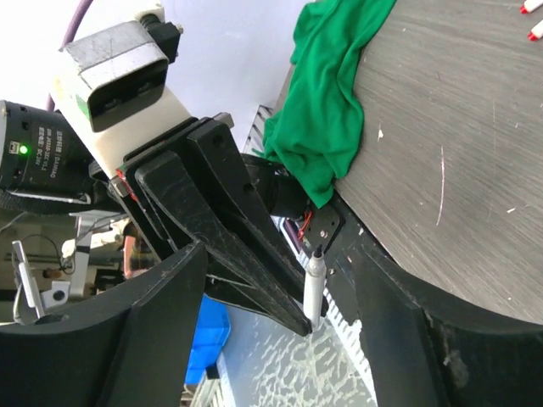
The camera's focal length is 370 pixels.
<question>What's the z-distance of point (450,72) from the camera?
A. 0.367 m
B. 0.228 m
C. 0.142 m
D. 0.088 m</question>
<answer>A</answer>
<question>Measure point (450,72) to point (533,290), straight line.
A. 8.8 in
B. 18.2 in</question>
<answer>A</answer>
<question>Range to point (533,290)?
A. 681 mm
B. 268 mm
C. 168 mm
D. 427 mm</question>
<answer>B</answer>
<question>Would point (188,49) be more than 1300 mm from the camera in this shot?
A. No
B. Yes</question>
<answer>A</answer>
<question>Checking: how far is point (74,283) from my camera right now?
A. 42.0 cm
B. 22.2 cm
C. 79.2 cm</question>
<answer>C</answer>
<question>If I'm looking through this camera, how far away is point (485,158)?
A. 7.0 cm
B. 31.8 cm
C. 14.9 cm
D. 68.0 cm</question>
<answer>B</answer>
